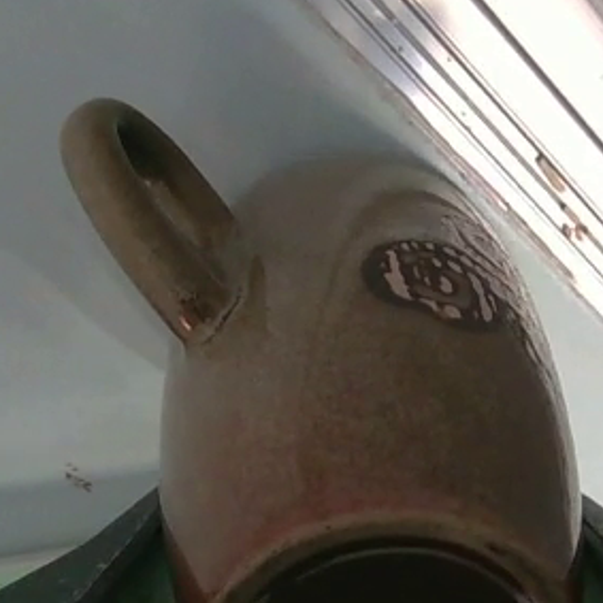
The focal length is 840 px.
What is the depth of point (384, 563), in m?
0.096
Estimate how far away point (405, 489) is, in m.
0.094
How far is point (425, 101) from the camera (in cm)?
15.6
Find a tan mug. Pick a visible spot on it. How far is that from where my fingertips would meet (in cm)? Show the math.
Where the fingertips would meet: pixel (366, 493), depth ≈ 14.9 cm
Tan mug: pixel (371, 478), depth ≈ 9.5 cm
Ahead = object depth - fingertip depth = 9.5 - 14.9 = -5.4 cm
Right of the fingertips ≈ 0.1 cm
Down from the fingertips ≈ -0.8 cm
Distance = sqrt(ahead^2 + right^2 + down^2) = sqrt((-5.4)^2 + 0.1^2 + (-0.8)^2) = 5.5 cm
